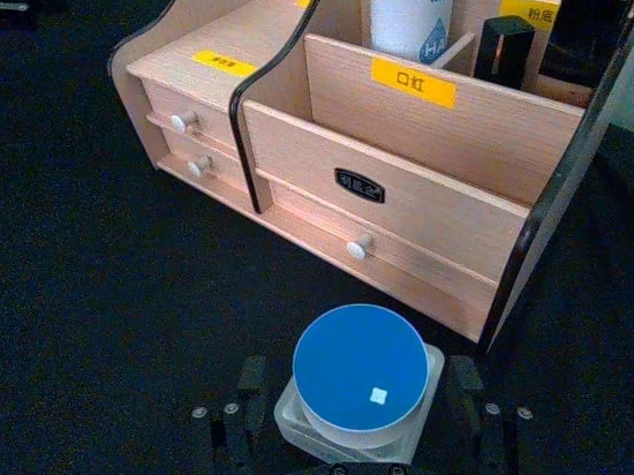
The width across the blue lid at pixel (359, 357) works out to 2.0 inches.
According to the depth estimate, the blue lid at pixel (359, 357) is 7.0 inches from the camera.
